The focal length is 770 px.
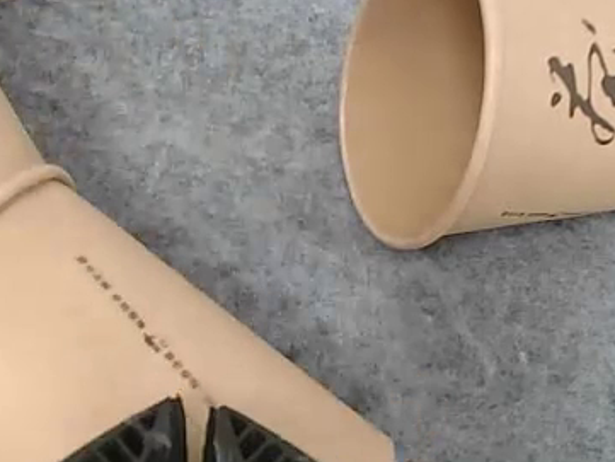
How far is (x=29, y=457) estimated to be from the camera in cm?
12.3

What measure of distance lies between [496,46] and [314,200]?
0.075 metres

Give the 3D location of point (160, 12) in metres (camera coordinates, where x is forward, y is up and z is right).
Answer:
(0.239, 0.066, -0.045)

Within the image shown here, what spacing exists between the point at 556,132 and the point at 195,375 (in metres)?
0.089

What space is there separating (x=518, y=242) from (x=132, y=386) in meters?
0.127

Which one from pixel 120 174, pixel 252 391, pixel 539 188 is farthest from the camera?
pixel 120 174

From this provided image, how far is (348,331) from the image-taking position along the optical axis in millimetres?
198

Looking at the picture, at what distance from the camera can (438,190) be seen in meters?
0.209

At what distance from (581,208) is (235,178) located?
8.9 cm

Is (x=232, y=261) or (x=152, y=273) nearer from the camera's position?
(x=152, y=273)

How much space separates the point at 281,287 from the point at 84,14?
106 millimetres

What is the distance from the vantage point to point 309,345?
0.195 meters

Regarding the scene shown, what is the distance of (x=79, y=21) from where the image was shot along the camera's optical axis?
0.233 meters

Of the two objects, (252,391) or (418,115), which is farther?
(418,115)

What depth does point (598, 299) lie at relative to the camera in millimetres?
214

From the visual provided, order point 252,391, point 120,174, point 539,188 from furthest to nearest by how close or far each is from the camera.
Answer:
point 120,174
point 539,188
point 252,391

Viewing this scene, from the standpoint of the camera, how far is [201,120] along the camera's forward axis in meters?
0.222

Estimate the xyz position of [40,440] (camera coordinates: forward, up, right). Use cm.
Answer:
(12.4, -3.5, -4.5)

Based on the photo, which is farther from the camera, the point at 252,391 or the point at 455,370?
the point at 455,370

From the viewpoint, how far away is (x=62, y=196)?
14.7 cm

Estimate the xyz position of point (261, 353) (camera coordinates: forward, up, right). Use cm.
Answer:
(14.6, -2.4, -0.9)

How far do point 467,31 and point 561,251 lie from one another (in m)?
0.066

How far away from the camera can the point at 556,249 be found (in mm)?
220
